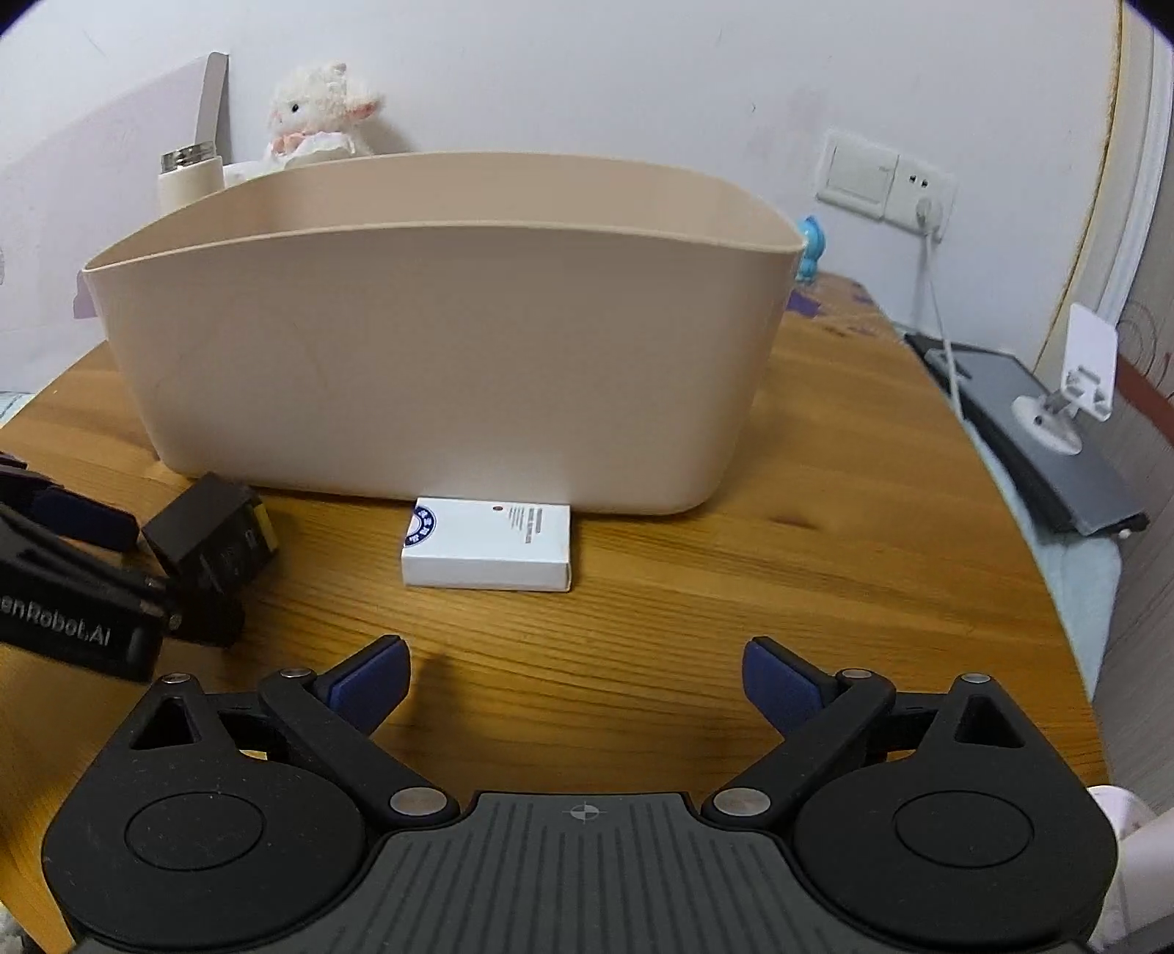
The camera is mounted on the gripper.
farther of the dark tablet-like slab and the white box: dark tablet-like slab
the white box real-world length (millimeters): 58
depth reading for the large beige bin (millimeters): 154
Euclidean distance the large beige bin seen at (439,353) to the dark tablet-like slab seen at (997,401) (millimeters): 555
